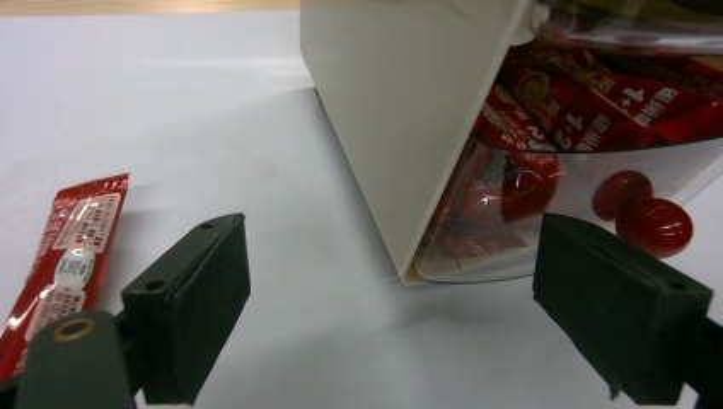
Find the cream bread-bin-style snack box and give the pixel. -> (x=401, y=128)
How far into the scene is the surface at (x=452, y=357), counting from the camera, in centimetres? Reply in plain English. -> The range from the camera to the surface at (x=452, y=357) is 13.1 centimetres.
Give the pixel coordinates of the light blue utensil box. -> I can't see the light blue utensil box here.
